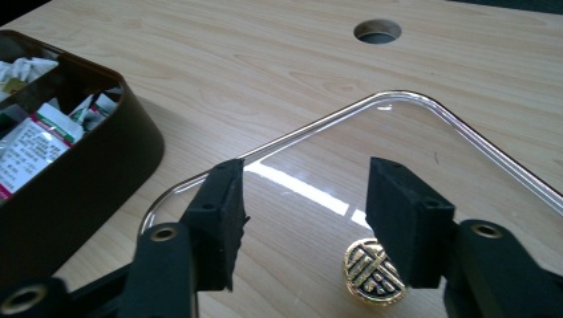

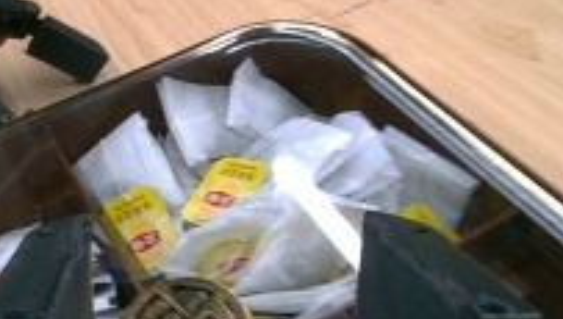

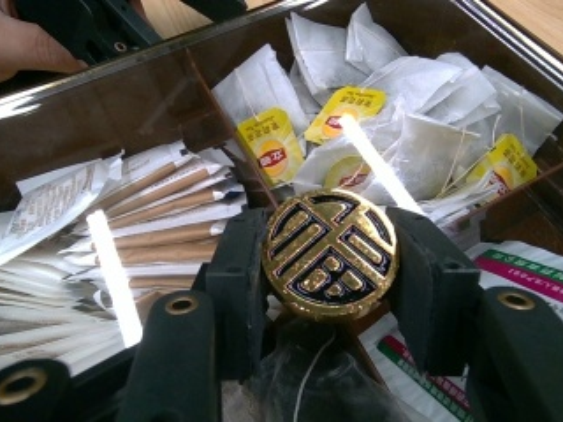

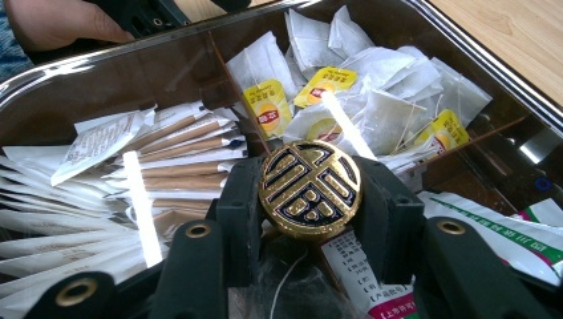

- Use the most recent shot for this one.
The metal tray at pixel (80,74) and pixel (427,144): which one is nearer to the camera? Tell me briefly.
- Should be pixel (427,144).
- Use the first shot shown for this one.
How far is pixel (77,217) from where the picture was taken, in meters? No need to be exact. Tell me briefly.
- Roughly 0.19m.
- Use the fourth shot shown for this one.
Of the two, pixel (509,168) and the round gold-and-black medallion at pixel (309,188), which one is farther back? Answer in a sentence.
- It's pixel (509,168).
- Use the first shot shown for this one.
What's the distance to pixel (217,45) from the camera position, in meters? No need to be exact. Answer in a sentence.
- The camera is 0.34m from pixel (217,45).
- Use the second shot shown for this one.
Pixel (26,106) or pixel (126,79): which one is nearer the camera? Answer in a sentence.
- Pixel (126,79) is closest.
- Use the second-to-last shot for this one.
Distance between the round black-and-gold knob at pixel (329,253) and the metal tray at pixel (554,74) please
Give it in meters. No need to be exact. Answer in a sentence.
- I get 0.13m.
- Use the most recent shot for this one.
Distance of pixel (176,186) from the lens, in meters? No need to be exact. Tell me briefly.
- Estimated at 0.13m.
